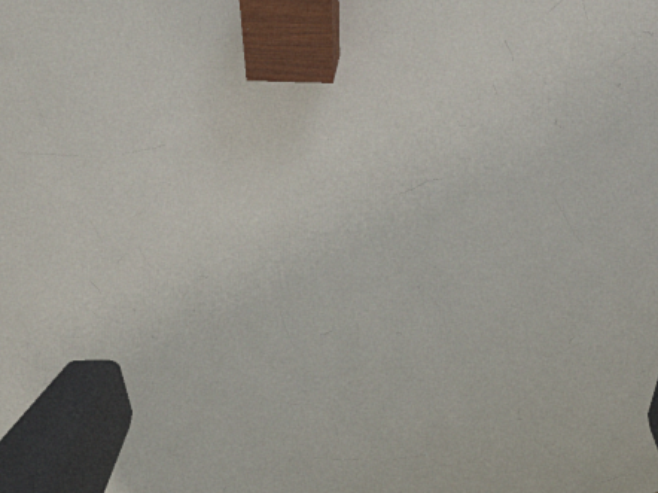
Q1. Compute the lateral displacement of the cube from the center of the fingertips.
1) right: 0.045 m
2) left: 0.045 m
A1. 2

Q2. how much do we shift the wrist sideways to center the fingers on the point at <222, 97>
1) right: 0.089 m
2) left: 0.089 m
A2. 2

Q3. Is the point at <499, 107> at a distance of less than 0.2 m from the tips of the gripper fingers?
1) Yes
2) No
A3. 2

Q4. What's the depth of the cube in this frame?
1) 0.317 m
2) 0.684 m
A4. 1

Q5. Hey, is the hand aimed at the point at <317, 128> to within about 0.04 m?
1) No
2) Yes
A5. 1

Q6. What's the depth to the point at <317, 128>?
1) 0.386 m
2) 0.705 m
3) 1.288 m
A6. 1

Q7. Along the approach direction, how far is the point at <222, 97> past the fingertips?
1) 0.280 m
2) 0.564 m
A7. 1

